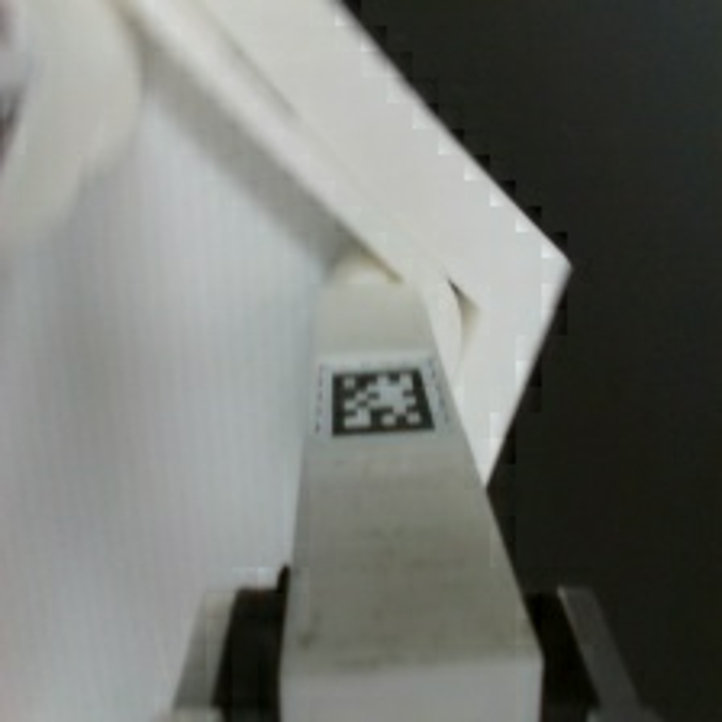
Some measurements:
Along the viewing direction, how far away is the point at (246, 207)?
178 mm
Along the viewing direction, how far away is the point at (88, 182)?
173 mm
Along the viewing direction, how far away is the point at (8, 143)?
109 mm
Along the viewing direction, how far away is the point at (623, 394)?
197 mm
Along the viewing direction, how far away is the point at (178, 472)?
192 mm
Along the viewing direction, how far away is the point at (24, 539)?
193 mm
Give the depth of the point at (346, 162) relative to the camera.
150 mm
